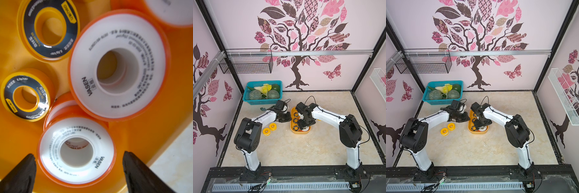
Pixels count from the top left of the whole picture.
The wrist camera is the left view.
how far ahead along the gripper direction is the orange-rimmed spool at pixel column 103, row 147 I'd say 10 millimeters.
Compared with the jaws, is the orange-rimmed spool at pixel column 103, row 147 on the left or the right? From what I can see, right.
